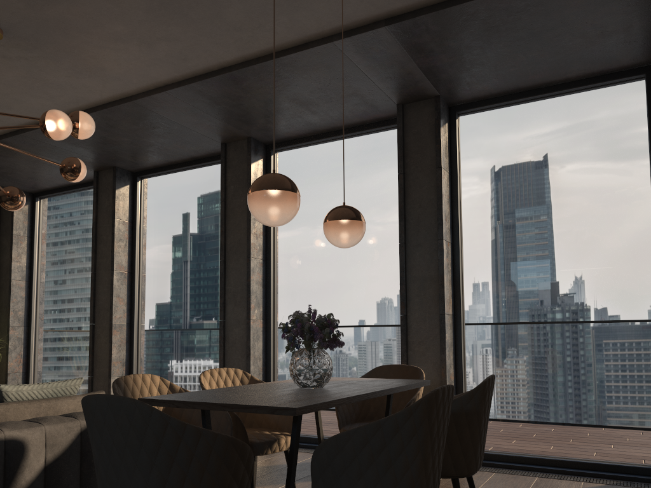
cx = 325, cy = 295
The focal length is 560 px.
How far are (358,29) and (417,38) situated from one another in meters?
0.40

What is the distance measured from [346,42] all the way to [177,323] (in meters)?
3.64

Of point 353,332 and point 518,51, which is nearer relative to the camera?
point 518,51

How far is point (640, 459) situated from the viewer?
4024 mm

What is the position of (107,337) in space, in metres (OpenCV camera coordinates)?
(-2.48, 0.47, 6.38)

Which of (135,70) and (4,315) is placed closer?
(135,70)

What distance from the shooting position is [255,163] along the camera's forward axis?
558cm

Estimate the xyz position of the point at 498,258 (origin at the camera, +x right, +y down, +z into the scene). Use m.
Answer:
(1.41, -0.30, 4.60)

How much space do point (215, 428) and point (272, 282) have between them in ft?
9.38

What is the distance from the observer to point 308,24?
3660 mm

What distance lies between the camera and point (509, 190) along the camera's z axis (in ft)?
15.1

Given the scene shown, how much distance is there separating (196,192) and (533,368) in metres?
3.97

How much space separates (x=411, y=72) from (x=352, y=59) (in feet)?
1.62

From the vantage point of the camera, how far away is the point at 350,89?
4502mm

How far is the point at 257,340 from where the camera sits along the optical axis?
548 centimetres

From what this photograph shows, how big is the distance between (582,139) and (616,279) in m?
1.12

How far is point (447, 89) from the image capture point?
4.52 meters

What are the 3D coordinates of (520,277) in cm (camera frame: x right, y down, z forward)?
(157, -14, 450)

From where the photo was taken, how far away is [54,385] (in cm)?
329

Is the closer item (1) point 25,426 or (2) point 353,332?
(1) point 25,426

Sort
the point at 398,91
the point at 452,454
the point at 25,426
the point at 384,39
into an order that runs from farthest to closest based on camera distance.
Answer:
the point at 398,91 → the point at 384,39 → the point at 25,426 → the point at 452,454

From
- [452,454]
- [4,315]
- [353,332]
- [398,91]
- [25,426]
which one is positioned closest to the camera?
[452,454]

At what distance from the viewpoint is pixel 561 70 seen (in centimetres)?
422
